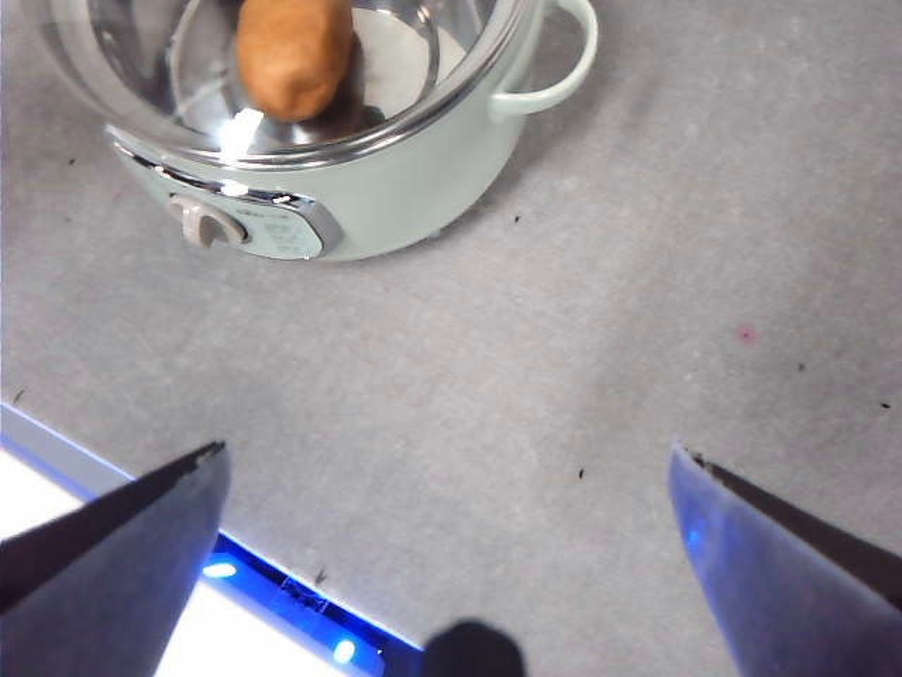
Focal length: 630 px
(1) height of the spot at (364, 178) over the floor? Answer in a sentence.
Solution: The spot at (364, 178) is 119 mm above the floor.
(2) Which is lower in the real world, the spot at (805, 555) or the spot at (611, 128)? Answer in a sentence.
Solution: Of the spot at (805, 555) and the spot at (611, 128), the spot at (611, 128) is lower.
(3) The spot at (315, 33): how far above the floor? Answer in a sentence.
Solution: Relative to the floor, the height of the spot at (315, 33) is 109 mm.
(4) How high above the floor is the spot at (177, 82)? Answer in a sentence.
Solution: Measured up from the floor, the spot at (177, 82) is at 58 mm.
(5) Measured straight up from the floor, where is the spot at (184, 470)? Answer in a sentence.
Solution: The spot at (184, 470) is 300 mm above the floor.
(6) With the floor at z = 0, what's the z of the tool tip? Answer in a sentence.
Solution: The fingertips are 266 mm off the floor.
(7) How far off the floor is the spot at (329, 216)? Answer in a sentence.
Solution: The spot at (329, 216) is 94 mm above the floor.
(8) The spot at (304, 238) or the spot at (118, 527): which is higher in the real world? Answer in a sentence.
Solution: The one that's higher is the spot at (118, 527).
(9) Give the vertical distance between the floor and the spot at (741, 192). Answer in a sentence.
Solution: Measured up from the floor, the spot at (741, 192) is at 0 mm.
